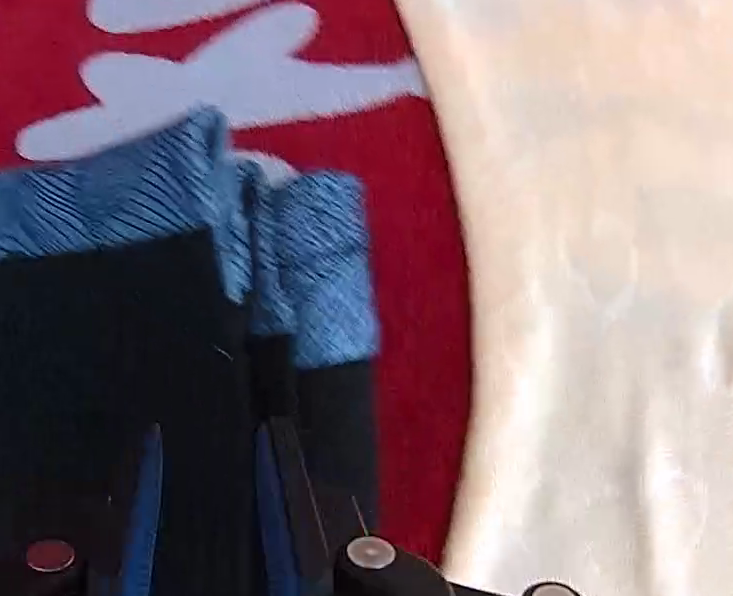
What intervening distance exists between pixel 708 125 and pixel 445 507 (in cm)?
15.9

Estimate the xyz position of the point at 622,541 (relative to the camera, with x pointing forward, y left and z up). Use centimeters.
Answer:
(17.8, -8.8, -7.8)

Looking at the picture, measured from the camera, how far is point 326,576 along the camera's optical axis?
79 mm

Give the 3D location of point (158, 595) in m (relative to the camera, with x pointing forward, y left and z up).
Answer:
(0.147, 0.052, -0.083)

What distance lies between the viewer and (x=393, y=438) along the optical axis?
200mm

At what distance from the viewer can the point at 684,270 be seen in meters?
0.186

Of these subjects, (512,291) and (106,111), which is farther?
(106,111)

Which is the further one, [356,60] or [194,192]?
[356,60]

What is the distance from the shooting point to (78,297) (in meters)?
0.165

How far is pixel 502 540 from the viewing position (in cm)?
18.7

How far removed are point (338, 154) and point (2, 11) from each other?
0.262m

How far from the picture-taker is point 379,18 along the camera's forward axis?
0.231 meters

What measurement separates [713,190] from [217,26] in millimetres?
216

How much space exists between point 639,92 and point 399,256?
0.353ft

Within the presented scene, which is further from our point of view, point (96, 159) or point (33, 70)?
point (33, 70)

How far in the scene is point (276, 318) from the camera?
16.6cm

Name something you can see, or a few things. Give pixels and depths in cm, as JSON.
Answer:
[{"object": "cream cloth", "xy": [719, 200], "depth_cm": 18.6}]

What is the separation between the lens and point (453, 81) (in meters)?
0.215
